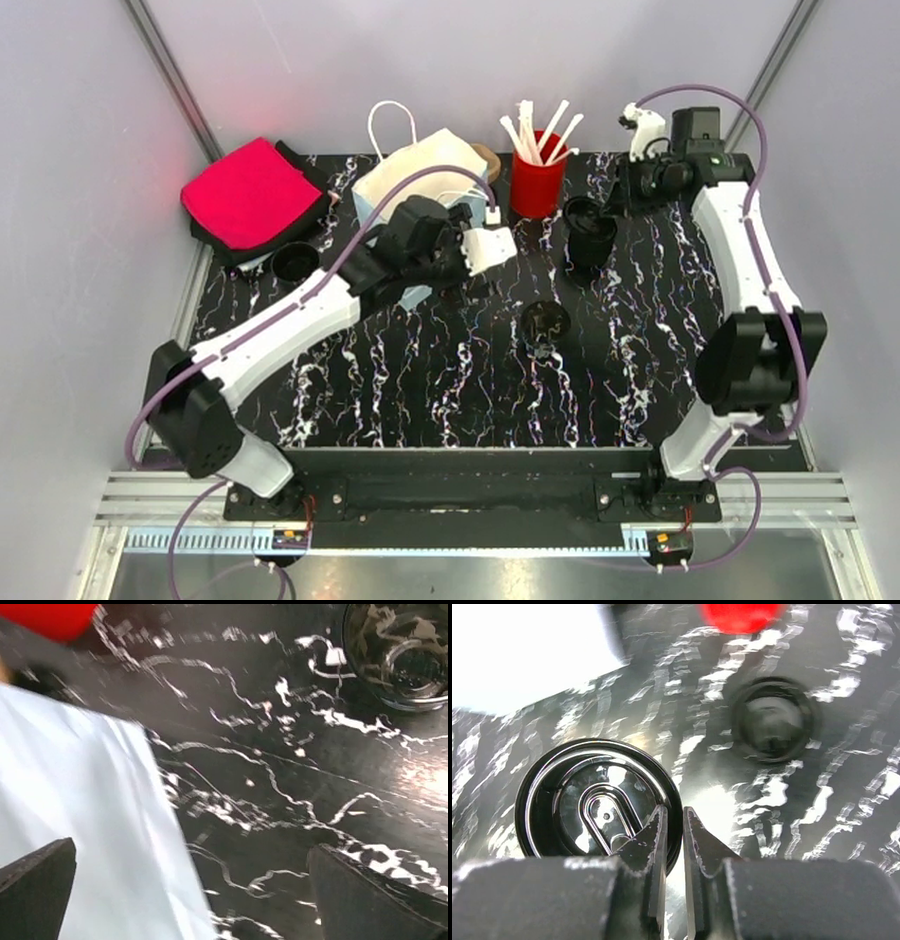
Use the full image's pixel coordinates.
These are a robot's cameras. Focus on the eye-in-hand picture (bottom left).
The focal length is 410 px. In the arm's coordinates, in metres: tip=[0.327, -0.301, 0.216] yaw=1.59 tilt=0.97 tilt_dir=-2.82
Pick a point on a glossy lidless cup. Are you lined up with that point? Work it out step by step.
Glossy lidless cup: pixel (436, 627)
Where the gripper would land, going straight down: (292, 833)
Gap right in the picture ≈ 0.105 m
Gap up in the picture ≈ 0.153 m
Picture right, in the arm's axes = (cos(yaw), sin(yaw)) = (cos(1.59), sin(1.59)) = (-0.019, 1.000)
Picture up, in the arm's axes = (-sin(yaw), cos(yaw)) = (-1.000, -0.019)
Move = gap right × picture right + gap up × picture up = 0.105 × (-0.019, 1.000) + 0.153 × (-1.000, -0.019) = (-0.155, 0.102) m
Goal = tip + move = (0.327, -0.301) + (-0.155, 0.102) = (0.172, -0.199) m
Distance to move = √((-0.155)² + 0.102²) = 0.186 m
Lined up (within 0.02 m)? 0.186 ≥ 0.02, so no
